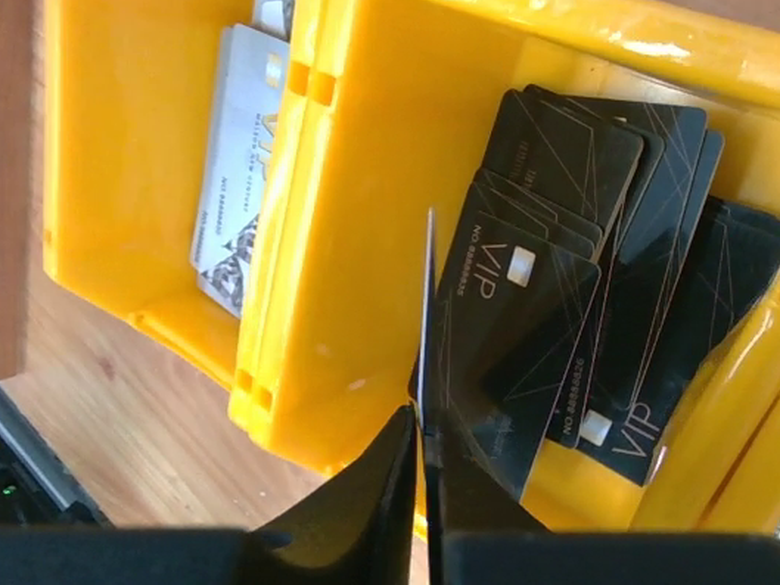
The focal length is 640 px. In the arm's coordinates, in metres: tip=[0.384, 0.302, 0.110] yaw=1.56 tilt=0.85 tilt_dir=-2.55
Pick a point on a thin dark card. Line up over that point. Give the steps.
Thin dark card: at (739, 248)
Where the gripper would land: (537, 368)
Gap right in the picture ≈ 0.055 m
Gap up in the picture ≈ 0.039 m
Picture right, in the arm's axes = (cos(yaw), sin(yaw)) = (cos(1.56), sin(1.56)) = (0.011, 1.000)
Picture up, in the arm's axes = (-sin(yaw), cos(yaw)) = (-1.000, 0.011)
Move = gap right * picture right + gap up * picture up = 0.055 * (0.011, 1.000) + 0.039 * (-1.000, 0.011) = (-0.038, 0.055) m
Target = tip + move = (0.384, 0.302) + (-0.038, 0.055) = (0.346, 0.357) m
Length of the move = sqrt((-0.038)^2 + 0.055^2) = 0.067 m
Already lined up (within 0.02 m)? 0.067 >= 0.02, so no
